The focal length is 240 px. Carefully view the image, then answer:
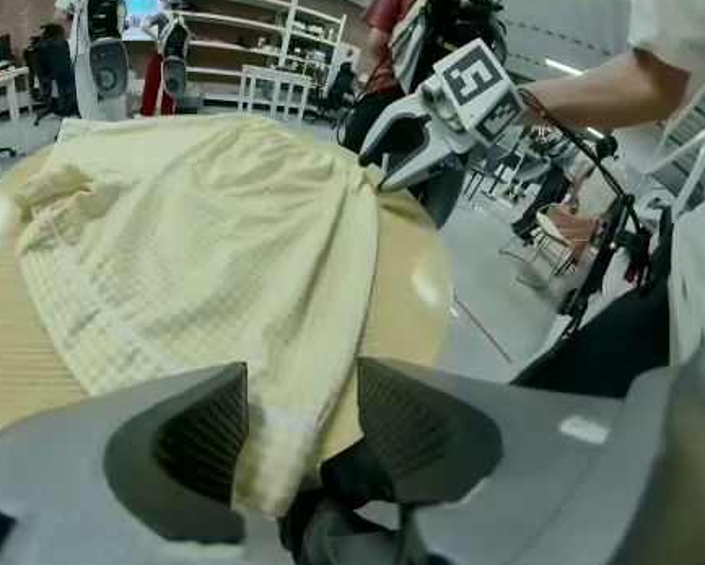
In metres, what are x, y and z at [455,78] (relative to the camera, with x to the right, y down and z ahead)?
(0.119, -0.204, 0.204)

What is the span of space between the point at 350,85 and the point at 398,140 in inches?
182.14

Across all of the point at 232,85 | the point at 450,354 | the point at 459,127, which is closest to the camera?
the point at 459,127

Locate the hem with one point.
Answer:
[280, 420]

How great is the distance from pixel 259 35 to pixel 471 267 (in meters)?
4.543

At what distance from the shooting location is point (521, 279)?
2165 millimetres

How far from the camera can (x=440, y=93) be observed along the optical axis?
22.5cm

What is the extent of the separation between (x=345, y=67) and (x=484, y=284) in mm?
4037

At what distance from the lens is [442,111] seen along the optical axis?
23.4cm

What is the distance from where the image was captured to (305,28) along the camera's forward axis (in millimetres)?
2739

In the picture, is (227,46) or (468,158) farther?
(227,46)

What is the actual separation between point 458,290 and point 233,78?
449.9cm

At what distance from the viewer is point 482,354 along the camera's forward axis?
1434 mm

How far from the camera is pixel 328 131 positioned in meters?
3.503

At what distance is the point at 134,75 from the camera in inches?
78.84

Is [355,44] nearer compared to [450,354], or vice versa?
[450,354]

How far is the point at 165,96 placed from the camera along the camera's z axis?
1.784m

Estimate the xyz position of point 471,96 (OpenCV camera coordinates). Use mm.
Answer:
(128, -177, 201)
